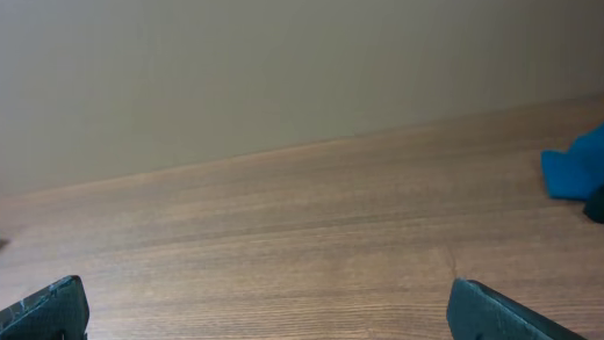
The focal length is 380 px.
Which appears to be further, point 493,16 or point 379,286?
point 493,16

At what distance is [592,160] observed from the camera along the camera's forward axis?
1.331 ft

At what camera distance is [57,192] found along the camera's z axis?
27.50 inches

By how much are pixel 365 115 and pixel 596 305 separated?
38.4 centimetres

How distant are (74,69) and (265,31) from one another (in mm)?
325

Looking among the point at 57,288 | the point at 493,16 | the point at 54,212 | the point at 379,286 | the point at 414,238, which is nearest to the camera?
the point at 57,288

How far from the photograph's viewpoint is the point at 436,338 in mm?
283

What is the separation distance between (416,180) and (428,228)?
3.68 inches

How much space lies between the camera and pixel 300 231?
16.90 inches

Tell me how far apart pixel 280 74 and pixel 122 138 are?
31.1cm

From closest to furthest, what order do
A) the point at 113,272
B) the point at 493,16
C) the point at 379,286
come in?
the point at 379,286, the point at 113,272, the point at 493,16

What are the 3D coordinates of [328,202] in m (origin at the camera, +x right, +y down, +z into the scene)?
(0.031, 0.039, 0.467)

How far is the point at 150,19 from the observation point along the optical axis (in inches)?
21.21

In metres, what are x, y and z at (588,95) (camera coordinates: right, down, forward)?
(0.411, -0.108, 0.564)

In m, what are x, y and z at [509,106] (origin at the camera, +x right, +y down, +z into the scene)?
(0.311, -0.097, 0.583)

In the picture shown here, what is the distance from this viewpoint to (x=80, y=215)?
588 millimetres

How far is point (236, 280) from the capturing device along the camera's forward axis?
1.244 feet

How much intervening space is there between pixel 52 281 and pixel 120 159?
280 millimetres

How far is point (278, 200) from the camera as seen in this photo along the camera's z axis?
0.497 meters

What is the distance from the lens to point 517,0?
1.660 ft

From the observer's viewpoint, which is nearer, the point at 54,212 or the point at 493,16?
the point at 493,16

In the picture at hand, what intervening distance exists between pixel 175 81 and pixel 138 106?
8.5 cm

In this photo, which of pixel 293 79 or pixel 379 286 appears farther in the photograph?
pixel 293 79
